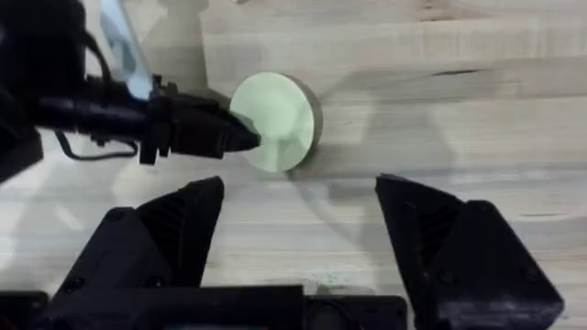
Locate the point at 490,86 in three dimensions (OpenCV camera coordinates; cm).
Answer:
(22.0, -8.4, 38.3)

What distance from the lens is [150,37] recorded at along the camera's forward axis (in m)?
0.408

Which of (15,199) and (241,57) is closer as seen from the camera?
(241,57)

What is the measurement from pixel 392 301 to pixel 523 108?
0.915 feet

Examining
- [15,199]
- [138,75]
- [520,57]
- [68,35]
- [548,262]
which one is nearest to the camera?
[68,35]

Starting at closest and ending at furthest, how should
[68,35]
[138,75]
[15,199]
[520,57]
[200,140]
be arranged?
1. [68,35]
2. [138,75]
3. [200,140]
4. [520,57]
5. [15,199]

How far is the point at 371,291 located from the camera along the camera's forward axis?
1.414 ft

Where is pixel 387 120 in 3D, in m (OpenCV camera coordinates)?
(0.107, -0.047, 0.398)

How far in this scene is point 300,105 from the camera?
1.244 ft

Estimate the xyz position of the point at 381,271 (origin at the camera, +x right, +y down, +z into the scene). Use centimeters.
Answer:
(10.6, 14.2, 42.6)

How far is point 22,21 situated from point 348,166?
32.8cm

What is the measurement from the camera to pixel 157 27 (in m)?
0.405

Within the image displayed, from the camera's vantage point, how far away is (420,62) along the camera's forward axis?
0.385 metres

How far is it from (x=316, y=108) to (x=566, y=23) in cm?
28.7

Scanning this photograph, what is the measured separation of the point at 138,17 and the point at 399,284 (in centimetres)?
46.2

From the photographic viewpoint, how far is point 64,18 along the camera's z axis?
0.254 metres

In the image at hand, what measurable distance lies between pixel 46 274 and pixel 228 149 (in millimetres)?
353

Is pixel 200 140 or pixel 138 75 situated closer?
pixel 138 75

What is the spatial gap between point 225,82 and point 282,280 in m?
0.264

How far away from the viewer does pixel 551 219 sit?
0.397 meters

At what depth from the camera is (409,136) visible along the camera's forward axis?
398mm

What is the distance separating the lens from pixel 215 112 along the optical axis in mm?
385

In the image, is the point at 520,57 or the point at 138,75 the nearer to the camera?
the point at 138,75
